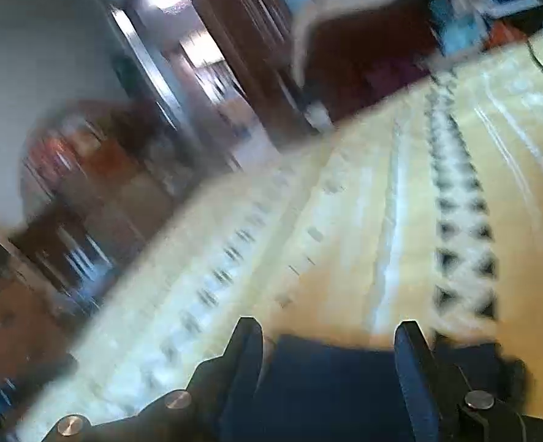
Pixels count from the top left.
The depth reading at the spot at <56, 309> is 159 cm.
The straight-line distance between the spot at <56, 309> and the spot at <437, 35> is 213 cm.
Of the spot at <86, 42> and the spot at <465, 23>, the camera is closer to the spot at <465, 23>.
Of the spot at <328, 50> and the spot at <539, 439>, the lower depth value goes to the spot at <539, 439>.
